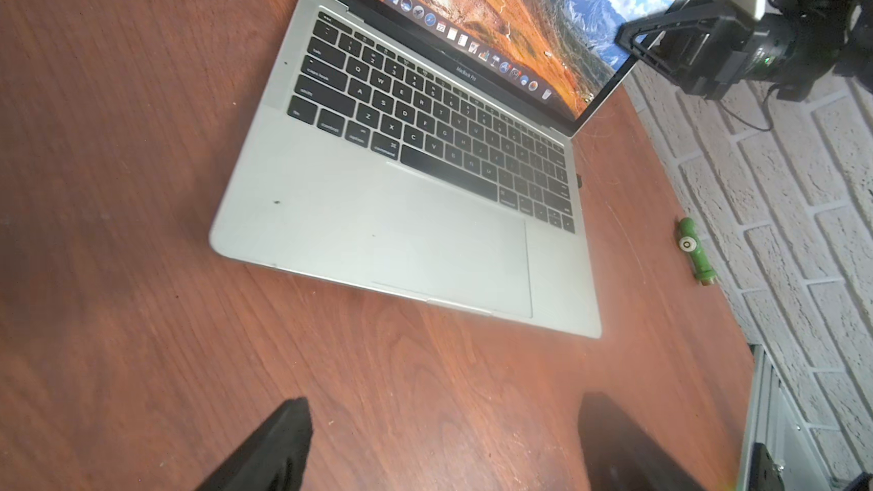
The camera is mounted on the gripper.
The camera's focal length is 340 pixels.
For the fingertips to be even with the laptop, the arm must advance 7.1 inches.
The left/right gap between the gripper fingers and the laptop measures 1.4 inches to the left.
